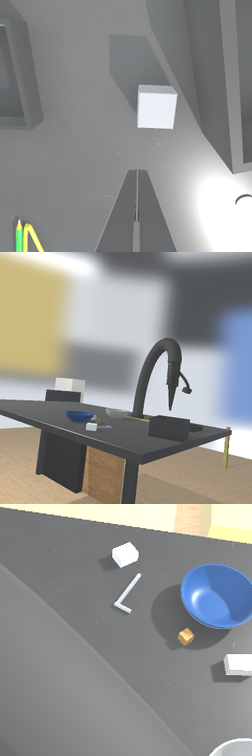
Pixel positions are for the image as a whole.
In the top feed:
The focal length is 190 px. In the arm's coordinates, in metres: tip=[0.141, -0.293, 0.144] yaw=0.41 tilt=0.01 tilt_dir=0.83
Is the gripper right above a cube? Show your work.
Cube: pixel (156, 106)
Going straight down, the gripper lands at: (137, 116)
Error right in the picture ≈ 0.017 m
Error up in the picture ≈ 0.021 m
Picture right, in the arm's axes = (cos(yaw), sin(yaw)) = (cos(0.41), sin(0.41)) = (0.917, 0.399)
Picture up, in the arm's axes = (-sin(yaw), cos(yaw)) = (-0.399, 0.917)
Move = error right · picture right + error up · picture up = 0.017 · (0.917, 0.399) + 0.021 · (-0.399, 0.917) = (0.007, 0.026) m
Goal = tip + move = (0.141, -0.293) + (0.007, 0.026) = (0.148, -0.267) m
Length of the move = √(0.007² + 0.026²) = 0.027 m
Lined up (within 0.02 m)? 0.027 ≥ 0.02, so no
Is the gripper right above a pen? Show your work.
Pen: pixel (19, 237)
Going straight down, the gripper lands at: (137, 116)
Error right in the picture ≈ -0.168 m
Error up in the picture ≈ -0.185 m
Picture right, in the arm's axes = (cos(yaw), sin(yaw)) = (cos(0.41), sin(0.41)) = (0.917, 0.399)
Picture up, in the arm's axes = (-sin(yaw), cos(yaw)) = (-0.399, 0.917)
Move = error right · picture right + error up · picture up = -0.168 · (0.917, 0.399) + (-0.185) · (-0.399, 0.917) = (-0.080, -0.237) m
Goal = tip + move = (0.141, -0.293) + (-0.080, -0.237) = (0.061, -0.530) m
Length of the move = √((-0.080)² + (-0.237)²) = 0.250 m
Lined up (within 0.02 m)? 0.250 ≥ 0.02, so no
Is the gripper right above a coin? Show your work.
Coin: pixel (244, 203)
Going straight down, the gripper lands at: (137, 116)
Error right in the picture ≈ 0.144 m
Error up in the picture ≈ -0.121 m
Picture right, in the arm's axes = (cos(yaw), sin(yaw)) = (cos(0.41), sin(0.41)) = (0.917, 0.399)
Picture up, in the arm's axes = (-sin(yaw), cos(yaw)) = (-0.399, 0.917)
Move = error right · picture right + error up · picture up = 0.144 · (0.917, 0.399) + (-0.121) · (-0.399, 0.917) = (0.180, -0.054) m
Goal = tip + move = (0.141, -0.293) + (0.180, -0.054) = (0.321, -0.347) m
Length of the move = √(0.180² + (-0.054)²) = 0.188 m
Lined up (within 0.02 m)? 0.188 ≥ 0.02, so no
